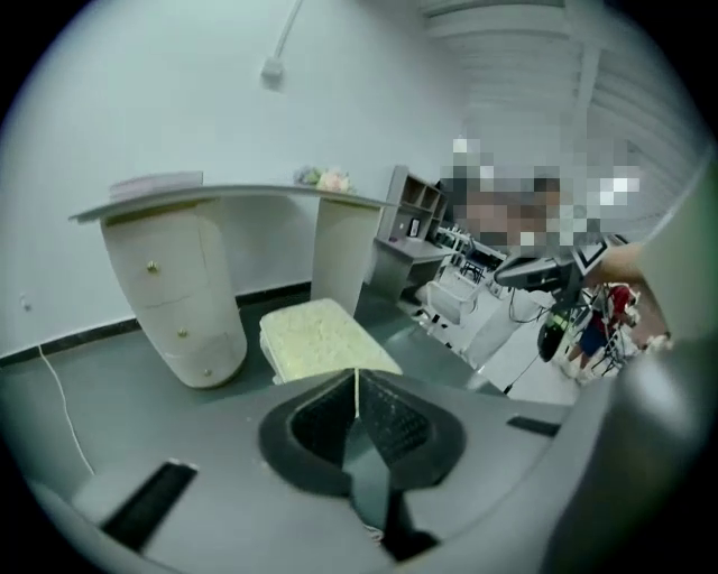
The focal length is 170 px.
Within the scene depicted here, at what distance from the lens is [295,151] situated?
0.723 m

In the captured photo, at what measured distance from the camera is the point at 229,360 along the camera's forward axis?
578mm

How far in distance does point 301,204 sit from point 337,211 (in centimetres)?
42.5

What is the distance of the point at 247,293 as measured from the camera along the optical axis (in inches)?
38.90

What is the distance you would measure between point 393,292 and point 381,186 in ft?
2.866

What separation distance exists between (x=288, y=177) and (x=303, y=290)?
2.591 ft

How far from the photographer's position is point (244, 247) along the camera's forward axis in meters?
0.839

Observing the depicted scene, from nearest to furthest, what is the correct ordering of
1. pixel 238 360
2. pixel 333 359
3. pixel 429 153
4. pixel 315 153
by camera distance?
1. pixel 333 359
2. pixel 238 360
3. pixel 315 153
4. pixel 429 153

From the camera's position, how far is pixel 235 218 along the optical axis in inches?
28.60

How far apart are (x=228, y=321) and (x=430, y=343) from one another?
1159 millimetres

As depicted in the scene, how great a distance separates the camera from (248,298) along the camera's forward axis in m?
1.003

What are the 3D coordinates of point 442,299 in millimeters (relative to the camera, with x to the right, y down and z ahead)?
(619, 101, 1166)

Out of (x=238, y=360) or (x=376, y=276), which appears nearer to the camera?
(x=238, y=360)

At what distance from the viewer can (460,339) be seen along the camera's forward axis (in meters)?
1.577

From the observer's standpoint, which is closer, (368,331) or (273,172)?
(273,172)

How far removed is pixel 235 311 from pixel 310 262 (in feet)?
2.169

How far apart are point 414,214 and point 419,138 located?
72.0cm

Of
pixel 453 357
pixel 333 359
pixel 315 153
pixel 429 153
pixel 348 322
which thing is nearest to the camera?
pixel 333 359

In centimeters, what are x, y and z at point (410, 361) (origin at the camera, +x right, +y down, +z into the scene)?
(30.7, 44.9, 93.3)

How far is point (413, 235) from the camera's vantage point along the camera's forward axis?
1745 mm

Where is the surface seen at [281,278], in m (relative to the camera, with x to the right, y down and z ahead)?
(-0.531, -0.052, 1.103)

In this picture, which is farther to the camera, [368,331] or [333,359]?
[368,331]

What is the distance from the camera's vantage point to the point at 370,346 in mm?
446
